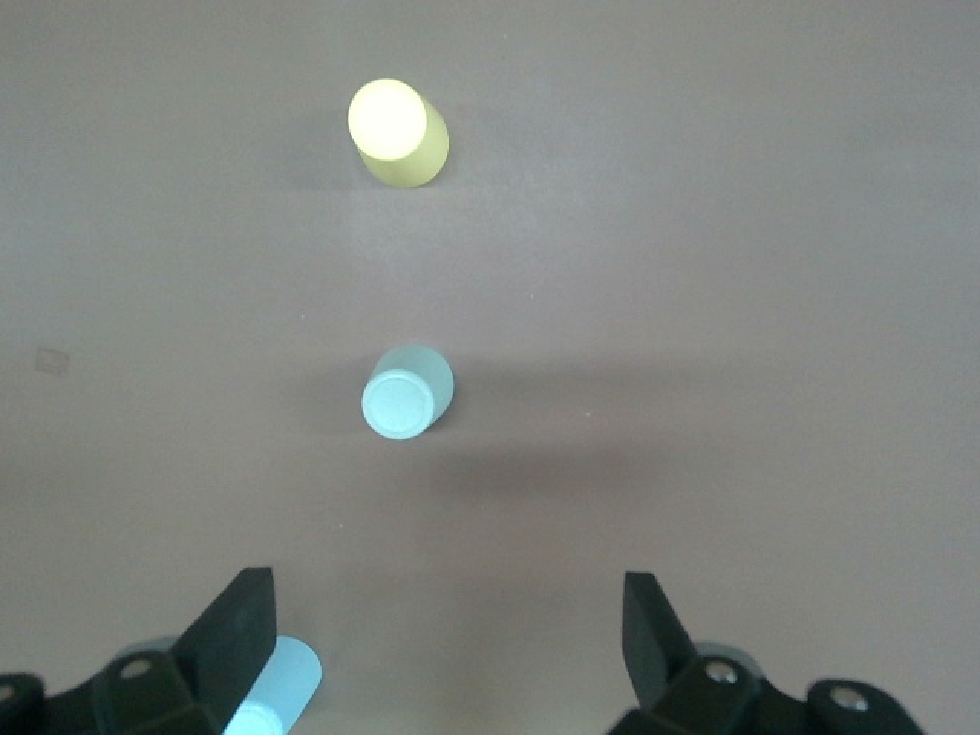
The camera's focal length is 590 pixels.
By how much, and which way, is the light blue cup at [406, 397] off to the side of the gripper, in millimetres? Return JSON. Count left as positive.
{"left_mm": 54}
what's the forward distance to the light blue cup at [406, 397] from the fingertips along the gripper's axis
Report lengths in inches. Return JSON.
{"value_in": 11.7}
